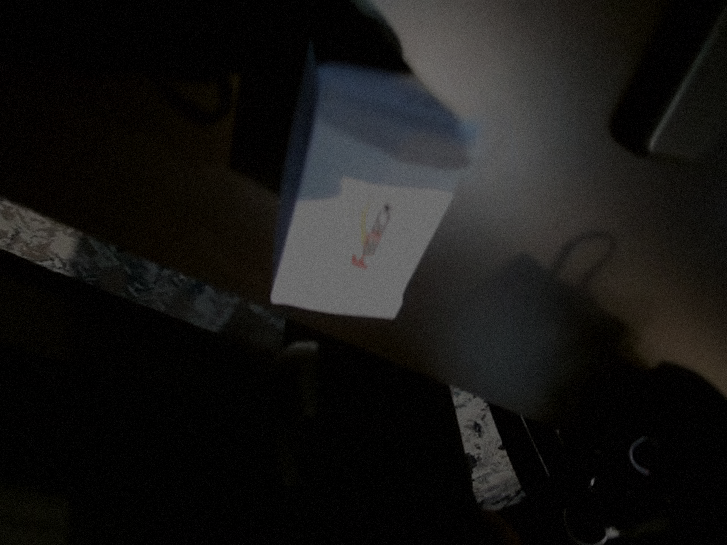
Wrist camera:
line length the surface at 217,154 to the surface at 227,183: 0.015 m
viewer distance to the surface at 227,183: 0.155 m
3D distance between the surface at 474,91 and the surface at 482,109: 0.009 m
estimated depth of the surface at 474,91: 0.131 m
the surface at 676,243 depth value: 0.151 m
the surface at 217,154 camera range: 0.150 m
